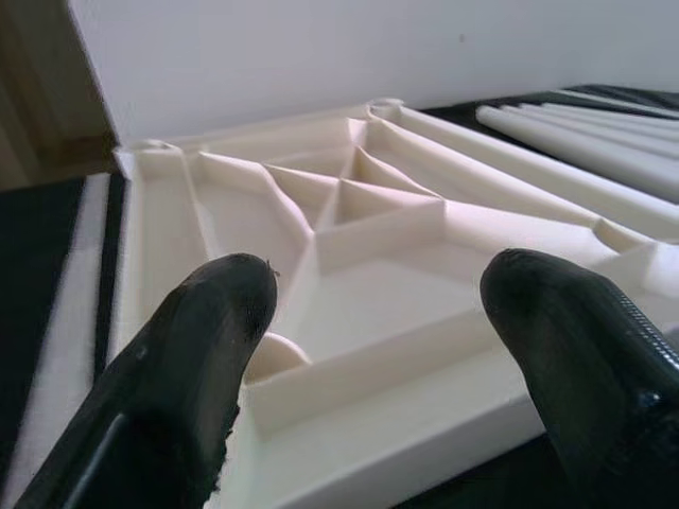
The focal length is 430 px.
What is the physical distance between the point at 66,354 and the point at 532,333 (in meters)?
0.287

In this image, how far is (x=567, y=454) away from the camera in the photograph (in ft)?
0.229

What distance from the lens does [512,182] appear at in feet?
0.970

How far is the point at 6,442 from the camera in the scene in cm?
21.3

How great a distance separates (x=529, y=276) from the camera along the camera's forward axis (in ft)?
0.273

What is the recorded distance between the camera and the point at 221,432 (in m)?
0.073

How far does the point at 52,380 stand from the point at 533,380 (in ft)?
0.893

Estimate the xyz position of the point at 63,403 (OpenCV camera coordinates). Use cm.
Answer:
(-15.3, 8.3, 23.3)

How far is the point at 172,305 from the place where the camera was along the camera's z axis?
0.069 metres

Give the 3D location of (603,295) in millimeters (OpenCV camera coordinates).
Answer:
(42, 7, 68)

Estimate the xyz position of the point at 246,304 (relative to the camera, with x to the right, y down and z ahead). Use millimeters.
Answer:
(-19, 10, 86)

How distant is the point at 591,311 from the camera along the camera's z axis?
0.067m

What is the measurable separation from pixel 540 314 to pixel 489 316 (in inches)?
0.85

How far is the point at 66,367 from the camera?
0.847ft

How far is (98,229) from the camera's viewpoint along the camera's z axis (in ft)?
1.301

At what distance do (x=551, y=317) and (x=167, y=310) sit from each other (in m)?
0.066

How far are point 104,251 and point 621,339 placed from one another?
1.281ft

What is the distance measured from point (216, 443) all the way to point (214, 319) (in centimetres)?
2.1
